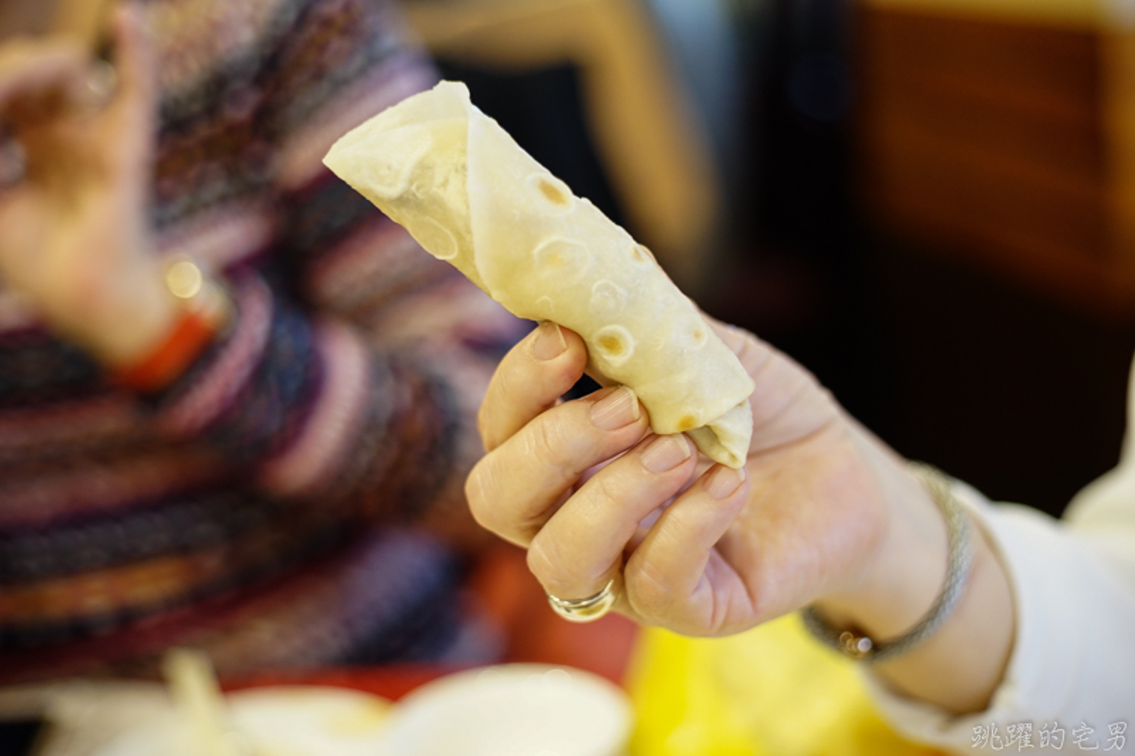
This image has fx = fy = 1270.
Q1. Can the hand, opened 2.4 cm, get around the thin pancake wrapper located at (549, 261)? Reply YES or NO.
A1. NO

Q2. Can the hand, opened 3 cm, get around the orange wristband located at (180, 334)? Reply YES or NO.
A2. YES

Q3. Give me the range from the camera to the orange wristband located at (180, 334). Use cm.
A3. 54 cm

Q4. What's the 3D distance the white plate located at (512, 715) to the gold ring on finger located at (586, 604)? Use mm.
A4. 109 mm

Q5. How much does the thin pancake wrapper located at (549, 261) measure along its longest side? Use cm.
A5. 14 cm

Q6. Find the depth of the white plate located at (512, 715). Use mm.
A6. 467 mm

